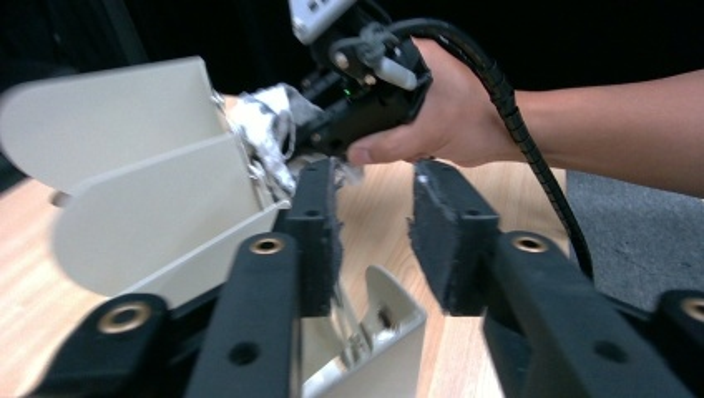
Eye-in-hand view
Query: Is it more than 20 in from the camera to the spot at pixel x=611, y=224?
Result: yes
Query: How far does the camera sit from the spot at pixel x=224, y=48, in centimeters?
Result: I'd say 126.5 cm.
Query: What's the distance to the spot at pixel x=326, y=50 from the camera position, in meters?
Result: Its depth is about 0.183 m.
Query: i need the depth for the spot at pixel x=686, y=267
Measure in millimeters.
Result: I'd estimate 936 mm.
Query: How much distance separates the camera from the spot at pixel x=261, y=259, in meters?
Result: Estimated at 0.070 m.
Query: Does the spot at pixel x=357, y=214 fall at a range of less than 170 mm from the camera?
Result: no
